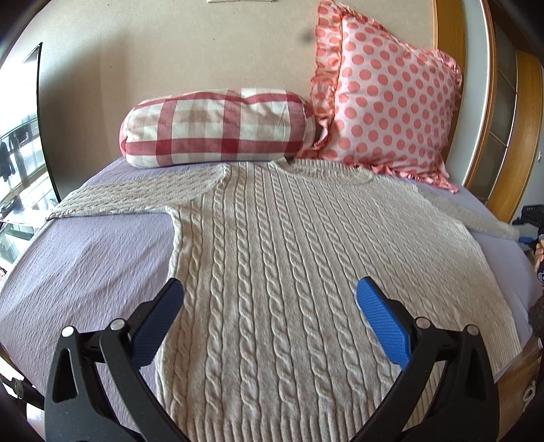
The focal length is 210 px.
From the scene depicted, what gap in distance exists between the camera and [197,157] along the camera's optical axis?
1.202 feet

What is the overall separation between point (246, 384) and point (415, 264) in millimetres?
221

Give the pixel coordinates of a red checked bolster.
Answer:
(218, 128)

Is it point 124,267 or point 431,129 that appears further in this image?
point 431,129

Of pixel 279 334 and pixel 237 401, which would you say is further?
pixel 279 334

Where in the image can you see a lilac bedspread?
(85, 272)

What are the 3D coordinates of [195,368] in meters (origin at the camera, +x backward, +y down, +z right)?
(-0.112, 0.100, -0.053)

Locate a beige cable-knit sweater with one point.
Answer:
(289, 258)

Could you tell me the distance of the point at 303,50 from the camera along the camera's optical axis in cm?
37.6

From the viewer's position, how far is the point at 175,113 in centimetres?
32.6

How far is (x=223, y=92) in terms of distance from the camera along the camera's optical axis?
0.371m

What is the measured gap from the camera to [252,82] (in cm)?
42.8

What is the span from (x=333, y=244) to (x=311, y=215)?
5.7 centimetres

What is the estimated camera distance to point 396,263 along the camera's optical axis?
0.678ft

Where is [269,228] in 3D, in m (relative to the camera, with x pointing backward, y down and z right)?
(-0.241, 0.006, -0.003)

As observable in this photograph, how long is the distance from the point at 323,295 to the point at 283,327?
47 millimetres

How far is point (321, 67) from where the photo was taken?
0.351 m

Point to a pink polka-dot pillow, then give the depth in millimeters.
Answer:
(384, 102), 354 millimeters

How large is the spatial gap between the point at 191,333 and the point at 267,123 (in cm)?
35.0

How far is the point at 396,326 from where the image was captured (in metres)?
0.063

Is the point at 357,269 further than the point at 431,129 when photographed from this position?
No
